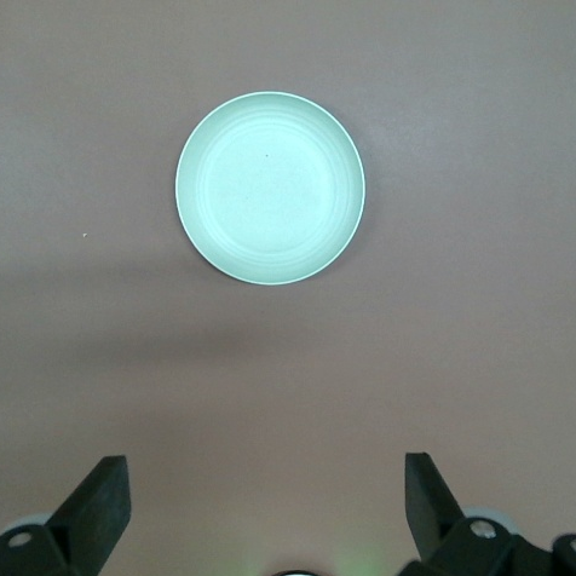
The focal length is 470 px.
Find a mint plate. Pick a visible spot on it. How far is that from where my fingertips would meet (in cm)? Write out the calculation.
Where the fingertips would meet: pixel (267, 462), depth ≈ 16.4 cm
Mint plate: pixel (270, 188), depth ≈ 57.5 cm
Ahead = object depth − fingertip depth = 57.5 − 16.4 = 41.1 cm
Right of the fingertips ≈ -2.3 cm
Down from the fingertips ≈ -18.7 cm
Distance = √(ahead² + right² + down²) = √(41.1² + (-2.3)² + (-18.7)²) = 45.2 cm
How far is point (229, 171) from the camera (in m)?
0.569
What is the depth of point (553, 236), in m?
0.592
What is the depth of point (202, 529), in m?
0.678
